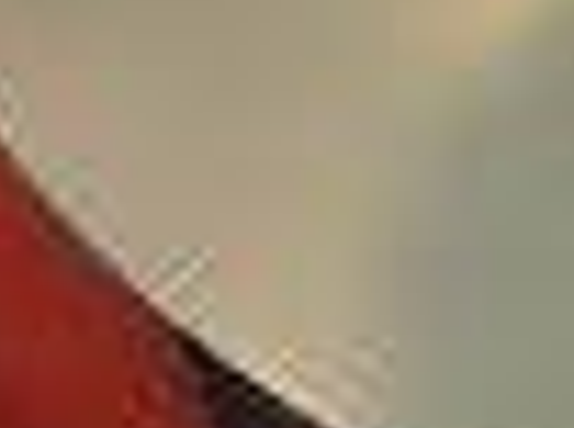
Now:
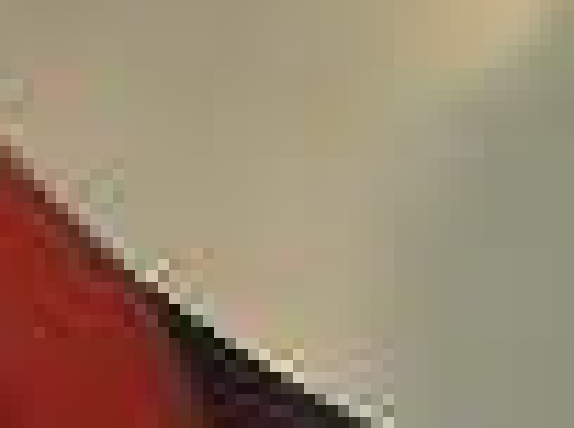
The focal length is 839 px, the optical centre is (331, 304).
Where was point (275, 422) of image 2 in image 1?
[274, 423]
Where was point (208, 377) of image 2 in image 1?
[207, 379]
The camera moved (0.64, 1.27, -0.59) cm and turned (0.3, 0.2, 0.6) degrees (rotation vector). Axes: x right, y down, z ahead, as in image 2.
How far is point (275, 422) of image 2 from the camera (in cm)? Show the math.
Same point in image 1: (274, 423)
Lens distortion: small
Without the rotation = (274, 423) rotated by (-0.3, -0.2, -0.6) degrees = (272, 428)
Disparity in y = 428 - 422 = 6 px, too small to triangulate
Estimated depth ~ 111.4 cm
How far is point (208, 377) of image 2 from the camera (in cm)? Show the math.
Same point in image 1: (207, 379)
Lens distortion: small
Without the rotation = (207, 379) rotated by (-0.3, -0.2, -0.6) degrees = (205, 385)
Disparity in y = 385 - 377 = 8 px, too small to triangulate
Estimated depth ~ 113.3 cm
